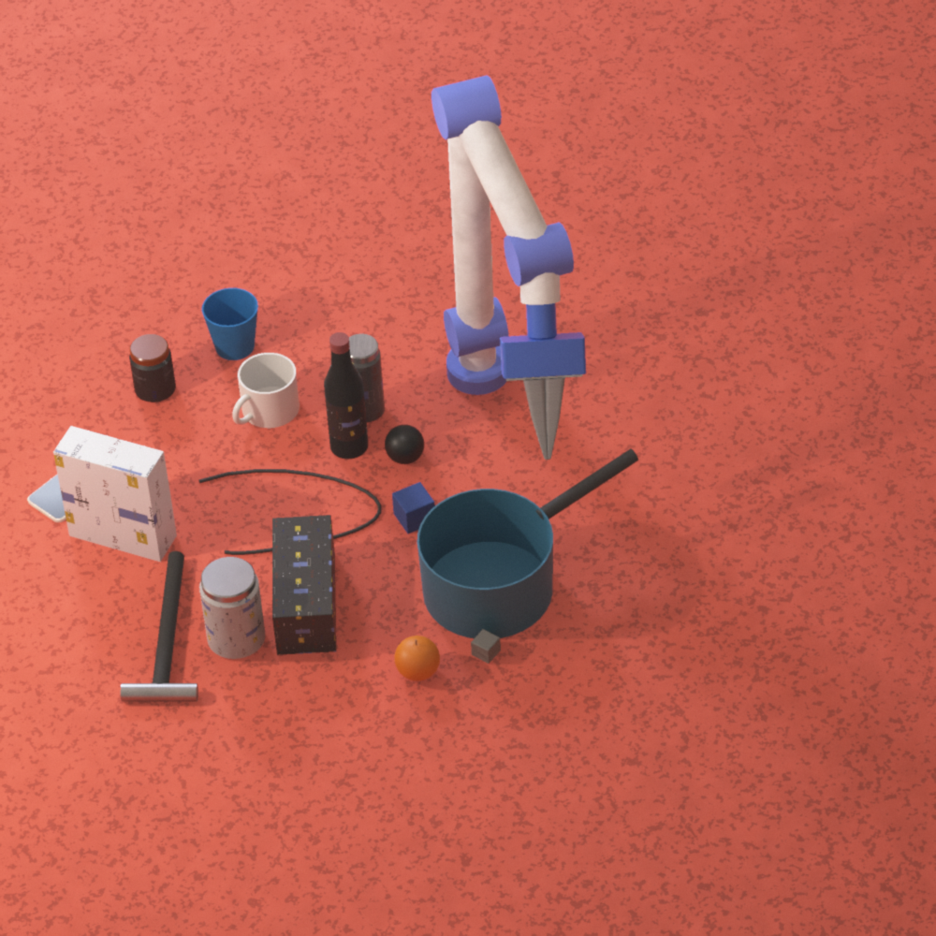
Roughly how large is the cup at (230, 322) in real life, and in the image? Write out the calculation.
Real size ≈ 11.6 cm
Edge pixels: (230, 287), (230, 359)
Size in the image = 359 − 287 = 72 px
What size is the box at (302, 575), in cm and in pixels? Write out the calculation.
Real size ≈ 21.1 cm
Edge pixels: (302, 517), (304, 653)
Size in the image = √((304 − 302)² + (653 − 517)²) = 136 px
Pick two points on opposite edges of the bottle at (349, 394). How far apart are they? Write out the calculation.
Real size ≈ 5.9 cm
Edge pixels: (325, 397), (363, 393)
Size in the image = √((363 − 325)² + (397 − 393)²) = 38 px
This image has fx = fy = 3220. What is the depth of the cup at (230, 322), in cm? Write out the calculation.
Depth = focal length × real size / size in the image = 3220 × 11.6 / 72 = 518.8 cm
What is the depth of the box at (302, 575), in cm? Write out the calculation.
Depth = focal length × real size / size in the image = 3220 × 21.1 / 136 = 499.6 cm
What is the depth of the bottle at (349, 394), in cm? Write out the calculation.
Depth = focal length × real size / size in the image = 3220 × 5.9 / 38 = 499.9 cm
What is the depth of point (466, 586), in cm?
480.2
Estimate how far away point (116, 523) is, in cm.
483.8
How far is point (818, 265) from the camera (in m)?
5.258
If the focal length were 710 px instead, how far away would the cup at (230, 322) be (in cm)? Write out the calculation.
Depth = focal length × real size / size in the image = 710 × 11.6 / 72 = 114.4 cm
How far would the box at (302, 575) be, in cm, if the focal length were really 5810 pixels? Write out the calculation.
Depth = focal length × real size / size in the image = 5810 × 21.1 / 136 = 901.4 cm
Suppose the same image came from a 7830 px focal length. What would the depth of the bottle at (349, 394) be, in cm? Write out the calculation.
Depth = focal length × real size / size in the image = 7830 × 5.9 / 38 = 1215.7 cm
